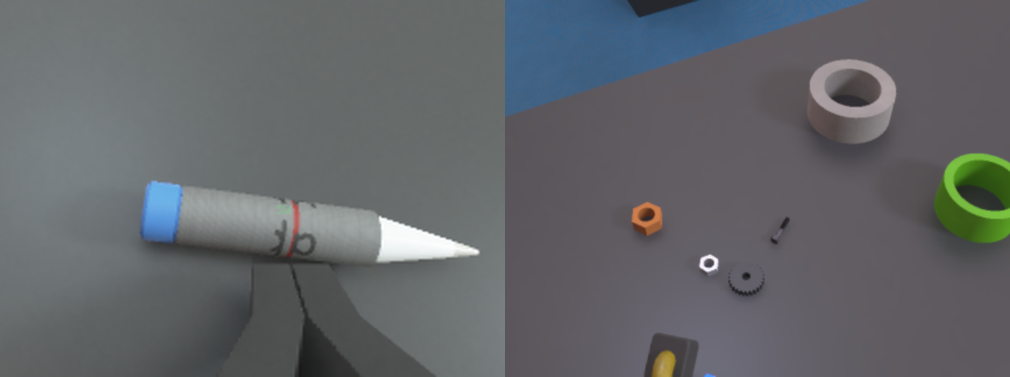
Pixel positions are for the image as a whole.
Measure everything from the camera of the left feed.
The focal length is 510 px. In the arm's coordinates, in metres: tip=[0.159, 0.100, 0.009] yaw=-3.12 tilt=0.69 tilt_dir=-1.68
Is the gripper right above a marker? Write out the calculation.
Marker: at (284, 228)
Where the gripper would land if lowered vertically: (278, 300)
Error right in the picture ≈ -0.002 m
Error up in the picture ≈ 0.017 m
Picture right, in the arm's axes = (cos(yaw), sin(yaw)) = (cos(-3.12), sin(-3.12)) = (-1.000, -0.022)
Picture up, in the arm's axes = (-sin(yaw), cos(yaw)) = (0.022, -1.000)
Move = error right · picture right + error up · picture up = -0.002 · (-1.000, -0.022) + 0.017 · (0.022, -1.000) = (0.002, -0.017) m
Target = tip + move = (0.159, 0.100) + (0.002, -0.017) = (0.161, 0.083) m
Length of the move = √(0.002² + (-0.017)²) = 0.017 m
Lined up (within 0.02 m)? 0.017 < 0.02, so yes
